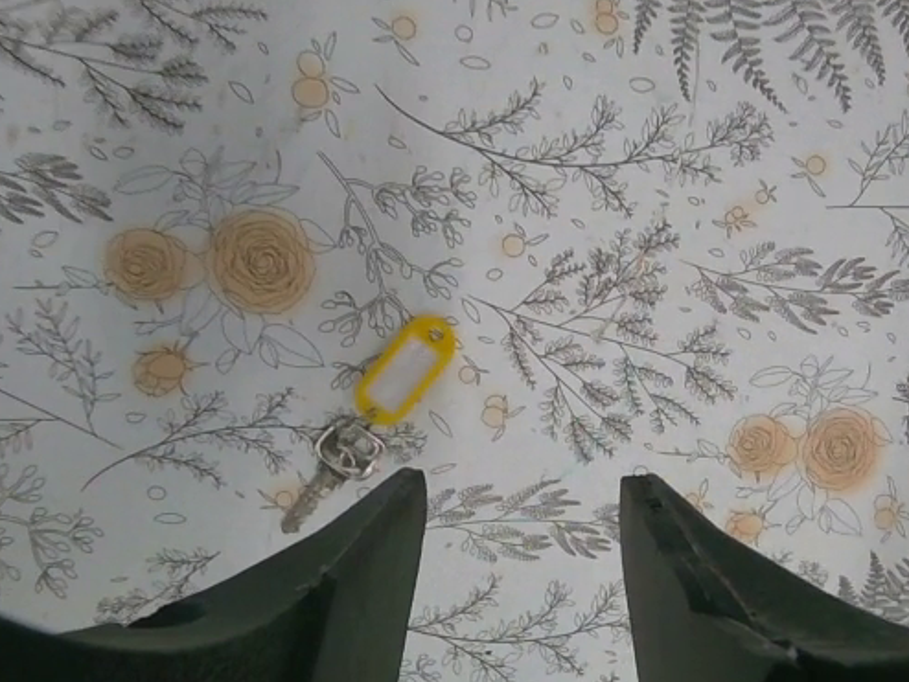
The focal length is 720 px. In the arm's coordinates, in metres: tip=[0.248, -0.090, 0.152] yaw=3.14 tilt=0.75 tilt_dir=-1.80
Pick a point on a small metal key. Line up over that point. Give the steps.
Small metal key: at (350, 451)
Spot straight below the gripper: (452, 391)
Error right in the image: about -0.041 m
Error up in the image: about -0.022 m
Image right, in the arm's axes = (cos(yaw), sin(yaw)) = (cos(3.14), sin(3.14)) = (-1.000, 0.002)
Image up, in the arm's axes = (-sin(yaw), cos(yaw)) = (-0.002, -1.000)
Move = error right * image right + error up * image up = -0.041 * (-1.000, 0.002) + (-0.022) * (-0.002, -1.000) = (0.041, 0.022) m
New position = tip + move = (0.248, -0.090) + (0.041, 0.022) = (0.289, -0.068) m
Length of the move = sqrt(0.041^2 + 0.022^2) = 0.047 m
Lined up already (within 0.02 m)? 0.047 >= 0.02, so no
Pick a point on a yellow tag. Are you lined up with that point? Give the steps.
Yellow tag: at (394, 383)
Spot straight below the gripper: (452, 391)
Error right in the image: about -0.023 m
Error up in the image: about 0.005 m
Image right, in the arm's axes = (cos(yaw), sin(yaw)) = (cos(3.14), sin(3.14)) = (-1.000, 0.002)
Image up, in the arm's axes = (-sin(yaw), cos(yaw)) = (-0.002, -1.000)
Move = error right * image right + error up * image up = -0.023 * (-1.000, 0.002) + 0.005 * (-0.002, -1.000) = (0.023, -0.005) m
New position = tip + move = (0.248, -0.090) + (0.023, -0.005) = (0.271, -0.095) m
Length of the move = sqrt(0.023^2 + (-0.005)^2) = 0.024 m
Lined up (within 0.02 m)? 0.024 >= 0.02, so no
